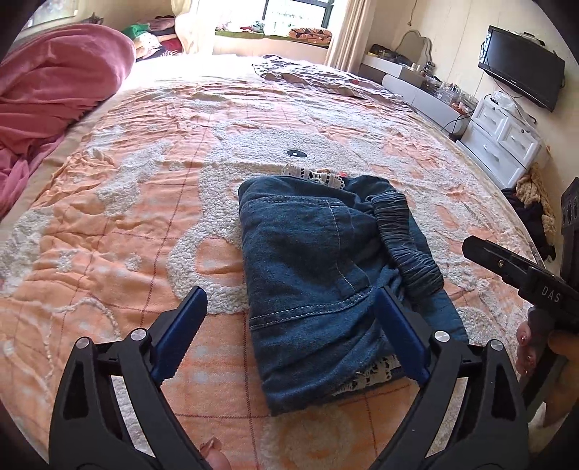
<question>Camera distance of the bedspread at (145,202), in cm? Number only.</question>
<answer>20.7</answer>
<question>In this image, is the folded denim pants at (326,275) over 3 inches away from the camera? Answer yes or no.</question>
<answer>yes</answer>
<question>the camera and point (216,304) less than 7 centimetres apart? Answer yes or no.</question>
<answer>no</answer>
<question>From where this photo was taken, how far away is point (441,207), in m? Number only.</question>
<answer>0.314</answer>
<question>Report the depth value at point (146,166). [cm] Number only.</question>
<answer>24.7</answer>
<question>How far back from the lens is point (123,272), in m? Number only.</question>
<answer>0.151</answer>
